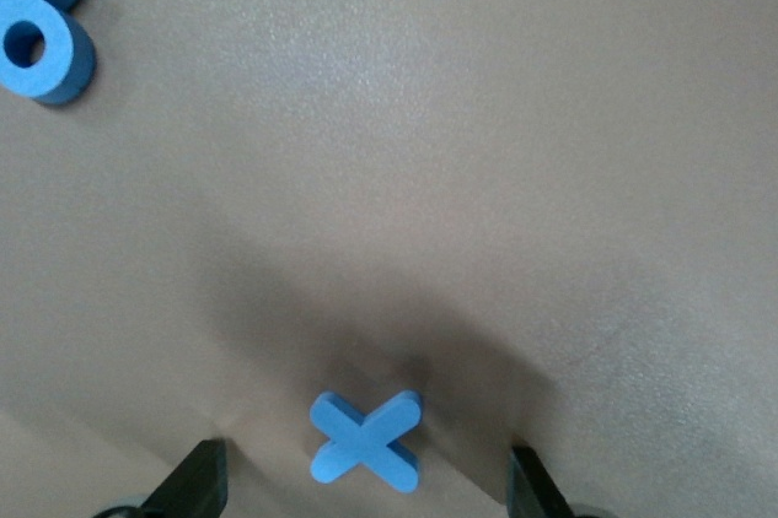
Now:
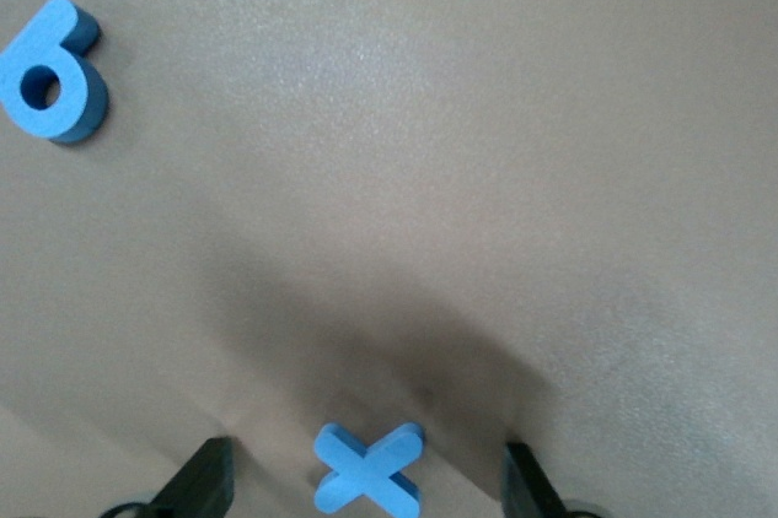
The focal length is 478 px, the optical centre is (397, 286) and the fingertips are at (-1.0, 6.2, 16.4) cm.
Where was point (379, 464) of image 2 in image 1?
[376, 432]
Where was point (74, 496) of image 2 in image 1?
[66, 498]
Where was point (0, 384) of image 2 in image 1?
out of view
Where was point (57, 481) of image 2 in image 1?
[48, 481]
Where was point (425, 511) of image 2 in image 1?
[425, 488]
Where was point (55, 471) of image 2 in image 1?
[47, 471]
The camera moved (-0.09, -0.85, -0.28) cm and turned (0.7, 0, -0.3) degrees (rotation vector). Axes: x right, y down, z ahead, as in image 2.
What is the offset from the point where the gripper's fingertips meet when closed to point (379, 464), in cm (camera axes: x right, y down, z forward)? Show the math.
Match in image 1: (376, 432)
Lens distortion: small
Without the rotation = (376, 432) rotated by (-0.7, 0, 0.3) degrees = (375, 438)
Parallax in y = 438 − 464 = -26 px
Pixels from centre = 438 − 286 = 152 px
Depth = (focal length × move down − pixels from centre × move ahead) / parallax = (478 × (-0.85) − 152 × (-0.28)) / (-26) = (-406.3 − (-42.56)) / (-26) = -363.74 / (-26) = 14.0 cm
Right of the camera = (x − centre x) × depth / focal length = (379 − 397) × 14.0 / 478 = -0.5 cm
Down from the camera = (y − centre y) × depth / focal length = (464 − 286) × 14.0 / 478 = 5.2 cm
From the fingertips = (right, down, depth) − fingertips = (-0.5, 5.2, 14.0) − (-1.0, 6.2, 16.4) = (0.5, -1.0, -2.4) cm
Between the fingers? maybe
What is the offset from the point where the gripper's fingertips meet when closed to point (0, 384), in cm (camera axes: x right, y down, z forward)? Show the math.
Match in image 1: out of view, so can't triangulate
Depth ≈ 14.6 cm
Right of the camera = (x − centre x) × depth / focal length = (0 − 397) × 14.6 / 478 = -12.1 cm
Down from the camera = (y − centre y) × depth / focal length = (384 − 286) × 14.6 / 478 = 3.0 cm
From the fingertips = (right, down, depth) − fingertips = (-12.1, 3.0, 14.6) − (-1.0, 6.2, 16.4) = (-11.1, -3.2, -1.8) cm
Between the fingers? no
